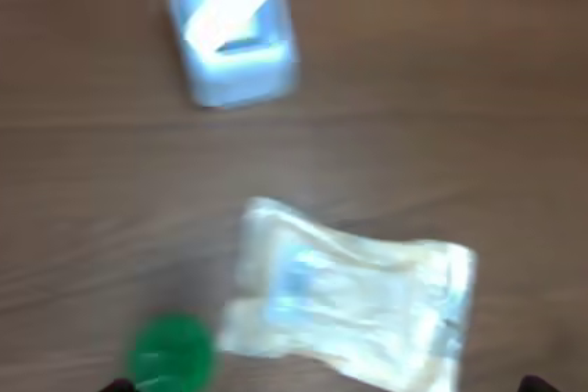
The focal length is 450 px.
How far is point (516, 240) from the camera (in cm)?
51.1
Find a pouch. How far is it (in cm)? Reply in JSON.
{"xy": [347, 301], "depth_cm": 44.7}
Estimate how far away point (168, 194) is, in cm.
43.2
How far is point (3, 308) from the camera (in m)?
0.39
